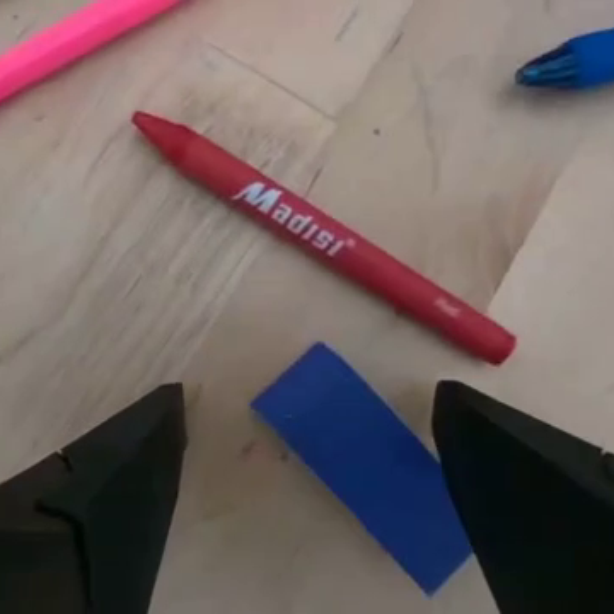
To push the pink stick at <46, 55> off the nearer of the photo's left and right edges, which side of it do I poke, left or right?
[A] right
[B] left

[A]

If a cloth were dragged sideways across the view toward the left, which would be the final one it met, the small blue block eraser at <362, 464> or the pink stick at <46, 55>?
[A] the pink stick
[B] the small blue block eraser

[A]

